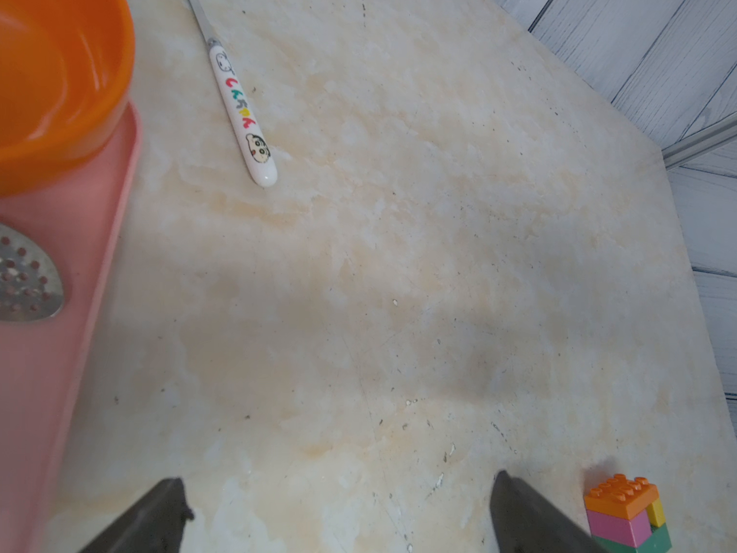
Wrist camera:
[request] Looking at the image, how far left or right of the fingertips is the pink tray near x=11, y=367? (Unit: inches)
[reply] Should be 4.8 inches to the left.
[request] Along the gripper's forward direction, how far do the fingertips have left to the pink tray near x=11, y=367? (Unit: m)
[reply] Roughly 0.038 metres ahead of the tips.
